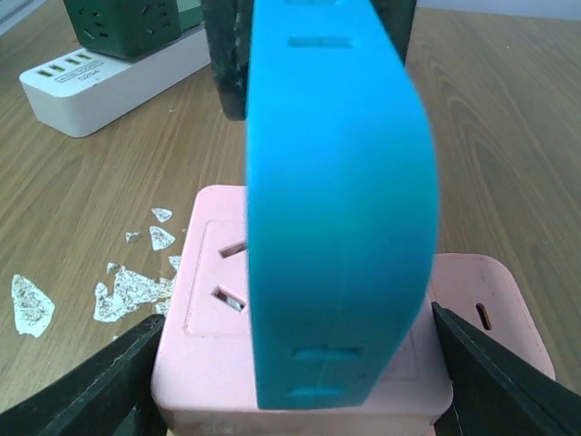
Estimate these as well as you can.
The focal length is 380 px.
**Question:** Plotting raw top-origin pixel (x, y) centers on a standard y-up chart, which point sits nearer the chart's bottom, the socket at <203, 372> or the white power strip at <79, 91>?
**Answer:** the white power strip

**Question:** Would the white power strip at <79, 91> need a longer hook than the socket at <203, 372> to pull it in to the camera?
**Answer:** yes

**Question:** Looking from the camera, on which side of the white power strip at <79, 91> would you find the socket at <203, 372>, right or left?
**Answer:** right

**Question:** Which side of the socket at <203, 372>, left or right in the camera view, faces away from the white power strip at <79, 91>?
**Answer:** right

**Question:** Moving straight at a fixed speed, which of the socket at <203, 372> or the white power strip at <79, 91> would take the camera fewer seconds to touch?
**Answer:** the socket

